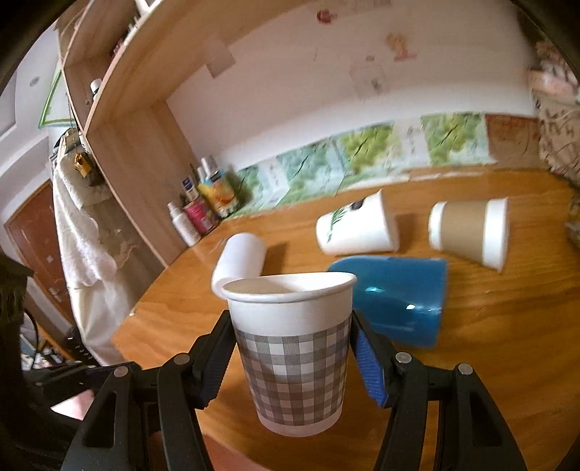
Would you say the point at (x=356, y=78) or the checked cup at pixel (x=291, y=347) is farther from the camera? The point at (x=356, y=78).
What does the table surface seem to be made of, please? It seems to be made of wood.
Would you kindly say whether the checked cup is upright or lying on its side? The checked cup is upright.
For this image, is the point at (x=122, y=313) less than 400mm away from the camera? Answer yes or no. No.
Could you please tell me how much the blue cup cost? I can't tell from the photo how much it cost.
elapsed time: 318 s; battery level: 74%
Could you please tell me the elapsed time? 318 s
